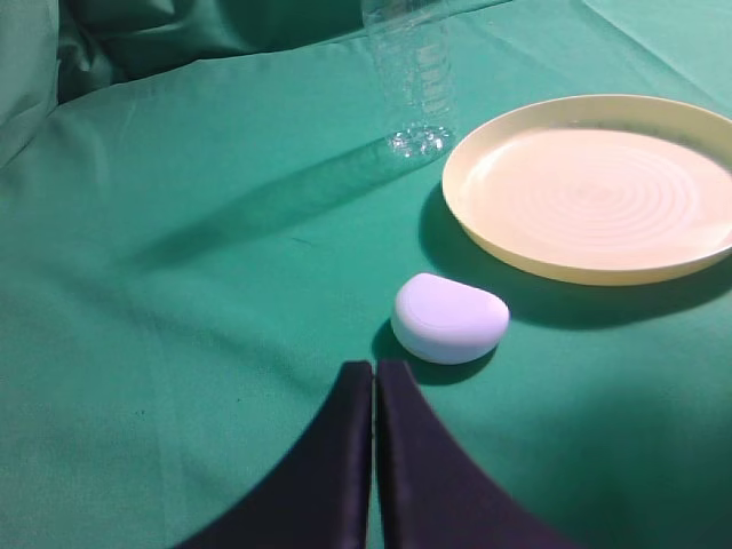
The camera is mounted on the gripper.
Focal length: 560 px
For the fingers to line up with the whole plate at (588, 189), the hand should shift 13.7 cm right.
